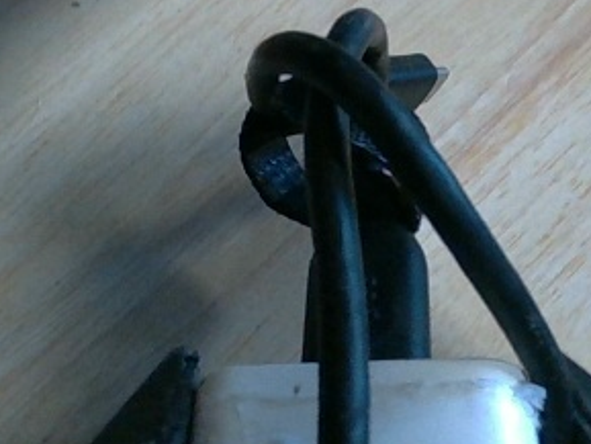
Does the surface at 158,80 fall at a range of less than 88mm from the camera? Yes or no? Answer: No.
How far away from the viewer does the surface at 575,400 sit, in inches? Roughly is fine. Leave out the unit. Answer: 3
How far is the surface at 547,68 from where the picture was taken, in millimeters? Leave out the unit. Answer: 160
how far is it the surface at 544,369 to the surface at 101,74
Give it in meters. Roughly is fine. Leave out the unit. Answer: 0.11
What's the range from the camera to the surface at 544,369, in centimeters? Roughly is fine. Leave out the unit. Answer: 8
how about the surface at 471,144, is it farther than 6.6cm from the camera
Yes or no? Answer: Yes.
